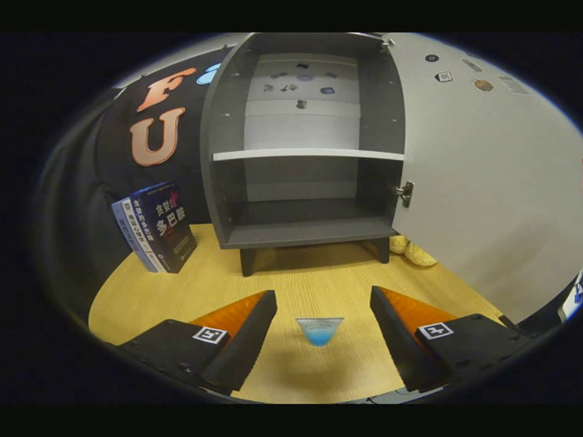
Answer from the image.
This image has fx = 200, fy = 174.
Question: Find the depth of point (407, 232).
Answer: About 16.6 inches

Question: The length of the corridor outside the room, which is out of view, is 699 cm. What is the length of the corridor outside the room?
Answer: The corridor outside the room is 699 cm long.

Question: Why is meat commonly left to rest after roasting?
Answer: Resting allows the juices to redistribute, so that the meat remains moist when it is carved.

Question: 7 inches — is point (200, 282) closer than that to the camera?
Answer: No

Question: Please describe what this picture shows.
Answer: The picture shows a wide-angle view of a wooden surface with an open grey cabinet containing a white shelf, books standing to its left, large orange letters on a dark backdrop, and black and orange gripper jaws in the foreground.

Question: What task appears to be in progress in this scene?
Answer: A two-jawed gripper appears to be working in front of an open cabinet, possibly to place something inside it or to close its door, though the exact task is not certain.

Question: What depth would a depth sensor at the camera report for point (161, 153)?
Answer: About 25.2 inches

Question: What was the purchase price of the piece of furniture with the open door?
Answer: The price cannot be determined from the photo.

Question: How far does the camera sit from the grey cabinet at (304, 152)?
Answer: About 14.1 inches

